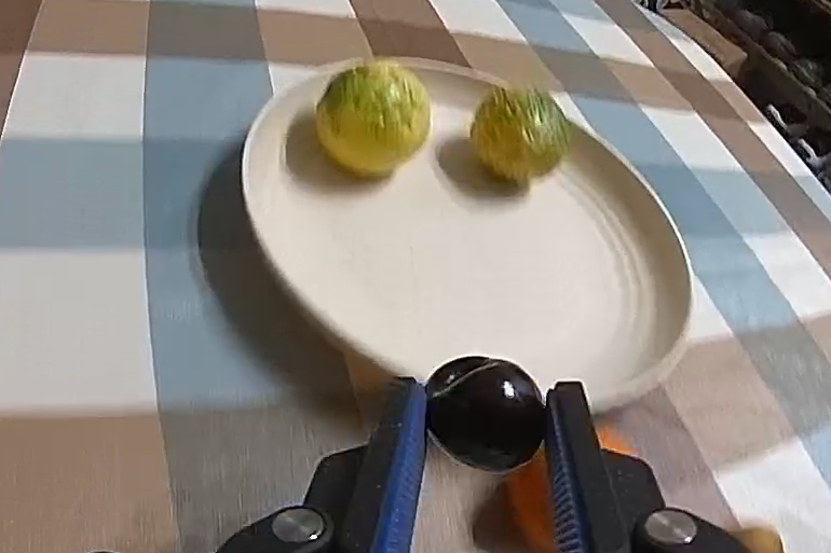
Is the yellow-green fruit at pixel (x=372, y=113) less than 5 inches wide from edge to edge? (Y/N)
Y

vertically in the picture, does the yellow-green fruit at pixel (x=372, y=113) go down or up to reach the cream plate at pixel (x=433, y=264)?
down

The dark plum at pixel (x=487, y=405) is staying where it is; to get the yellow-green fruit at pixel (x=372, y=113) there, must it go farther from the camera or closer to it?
closer

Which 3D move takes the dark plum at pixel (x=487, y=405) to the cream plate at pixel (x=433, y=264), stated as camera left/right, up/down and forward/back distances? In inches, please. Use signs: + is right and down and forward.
[-0.9, -0.7, +6.6]

